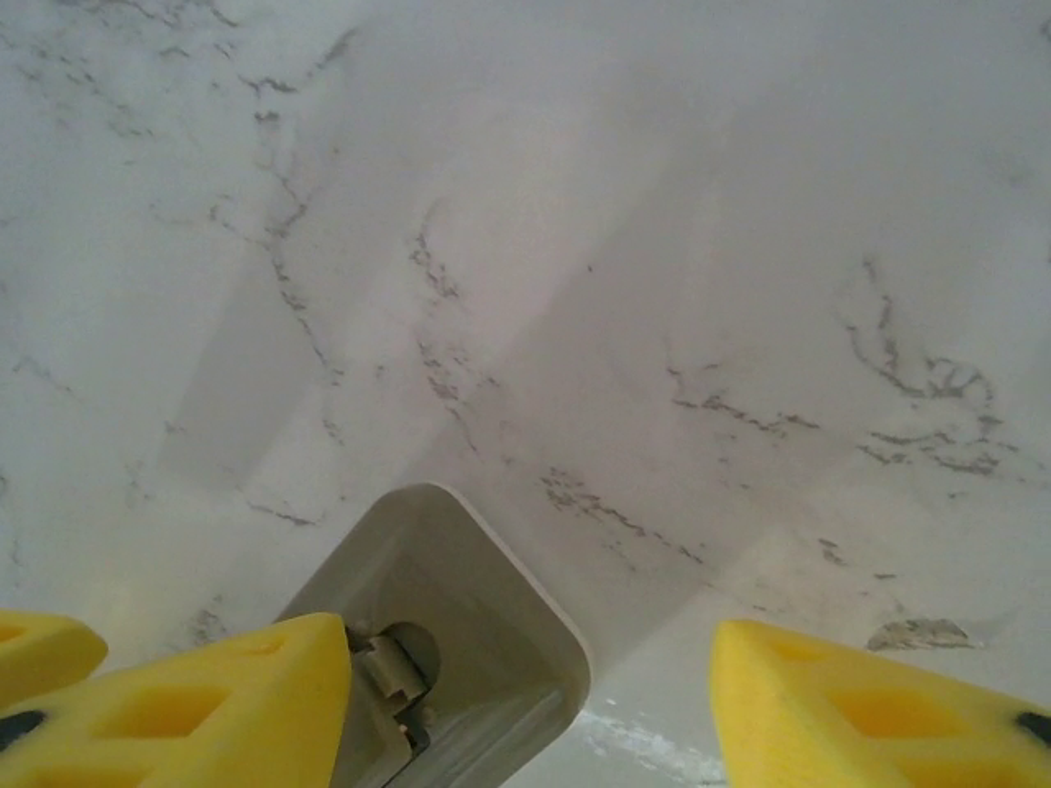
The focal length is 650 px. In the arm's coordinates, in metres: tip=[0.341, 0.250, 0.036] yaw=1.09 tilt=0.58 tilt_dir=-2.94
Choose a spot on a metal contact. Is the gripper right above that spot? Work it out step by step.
Metal contact: at (391, 670)
Spot straight below the gripper: (549, 630)
Gap right in the picture: about -0.023 m
Gap up in the picture: about -0.006 m
Picture right, in the arm's axes = (cos(yaw), sin(yaw)) = (cos(1.09), sin(1.09)) = (0.462, 0.887)
Picture up, in the arm's axes = (-sin(yaw), cos(yaw)) = (-0.887, 0.462)
Move = gap right * picture right + gap up * picture up = -0.023 * (0.462, 0.887) + (-0.006) * (-0.887, 0.462) = (-0.005, -0.023) m
Goal = tip + move = (0.341, 0.250) + (-0.005, -0.023) = (0.336, 0.227) m
Distance to move = sqrt((-0.005)^2 + (-0.023)^2) = 0.024 m
Lined up (within 0.02 m)? 0.024 >= 0.02, so no
